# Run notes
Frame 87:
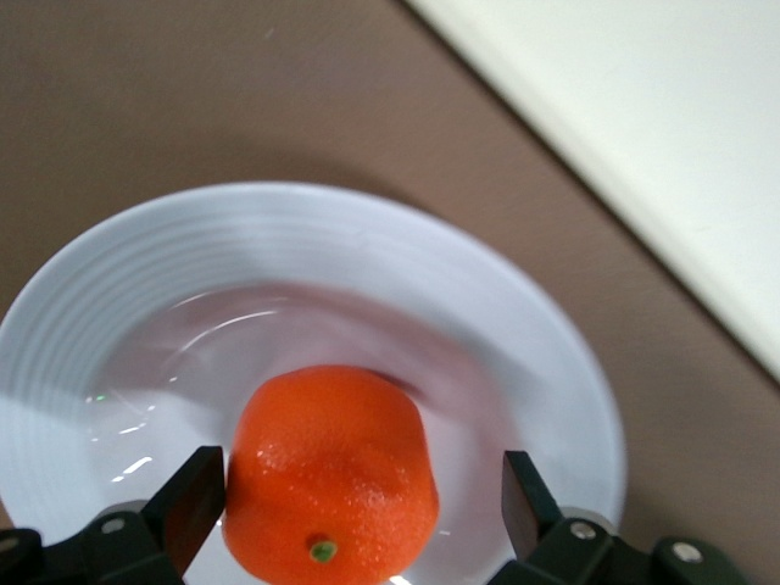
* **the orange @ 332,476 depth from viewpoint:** 0.13 m.
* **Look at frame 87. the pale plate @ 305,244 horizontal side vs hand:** Left.
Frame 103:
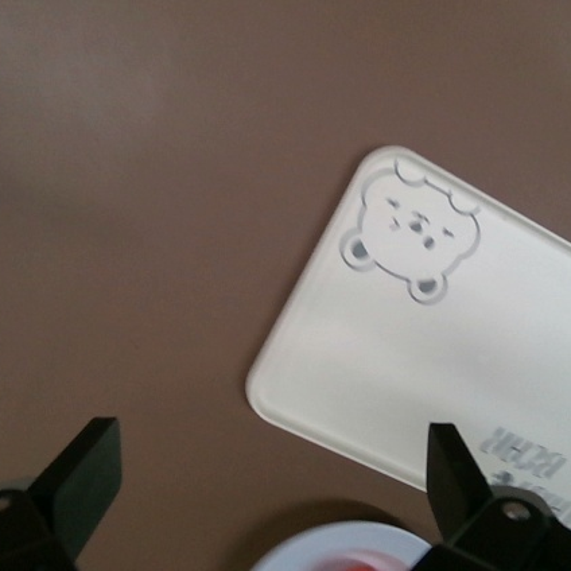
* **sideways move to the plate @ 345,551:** Right: 0.04 m.
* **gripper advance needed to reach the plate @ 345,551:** 0.29 m.
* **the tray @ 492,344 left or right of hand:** Right.
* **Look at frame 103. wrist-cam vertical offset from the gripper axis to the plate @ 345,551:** Down: 0.23 m.
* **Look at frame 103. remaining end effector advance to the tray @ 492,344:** 0.31 m.
